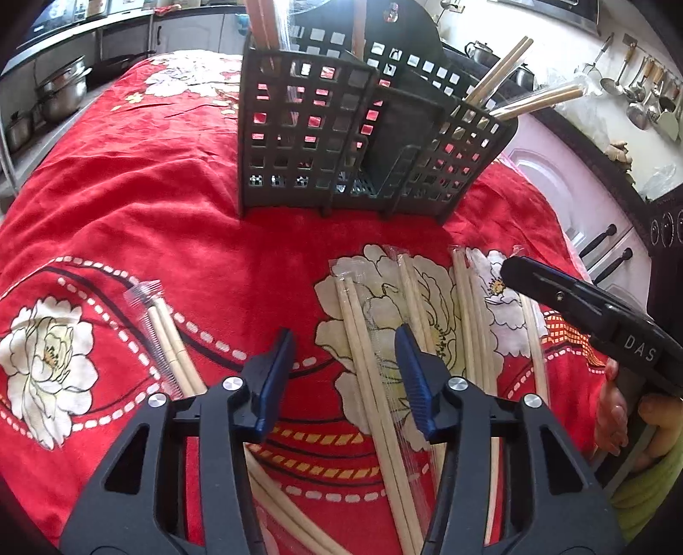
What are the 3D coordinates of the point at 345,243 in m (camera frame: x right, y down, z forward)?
(0.003, -0.019, 0.167)

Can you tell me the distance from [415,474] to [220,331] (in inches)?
4.67

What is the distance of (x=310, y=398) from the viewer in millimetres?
109

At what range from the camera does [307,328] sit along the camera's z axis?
0.128m

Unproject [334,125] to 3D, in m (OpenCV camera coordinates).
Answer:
(-0.004, -0.080, 0.127)

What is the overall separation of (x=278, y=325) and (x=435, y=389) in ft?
0.262

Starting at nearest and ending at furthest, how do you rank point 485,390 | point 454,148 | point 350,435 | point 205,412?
point 205,412
point 350,435
point 485,390
point 454,148

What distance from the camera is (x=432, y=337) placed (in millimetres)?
145

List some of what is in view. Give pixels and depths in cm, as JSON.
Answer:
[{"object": "dark grey lattice utensil holder", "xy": [342, 128], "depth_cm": 12.9}]

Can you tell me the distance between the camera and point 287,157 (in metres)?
0.139

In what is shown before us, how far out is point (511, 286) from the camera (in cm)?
12.6

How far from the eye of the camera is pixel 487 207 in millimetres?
247

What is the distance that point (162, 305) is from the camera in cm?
11.1

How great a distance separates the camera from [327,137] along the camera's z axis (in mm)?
132

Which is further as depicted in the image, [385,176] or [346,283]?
[385,176]

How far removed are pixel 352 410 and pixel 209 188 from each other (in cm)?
16.2

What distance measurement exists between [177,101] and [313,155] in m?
0.256

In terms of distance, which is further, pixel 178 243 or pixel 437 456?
pixel 178 243
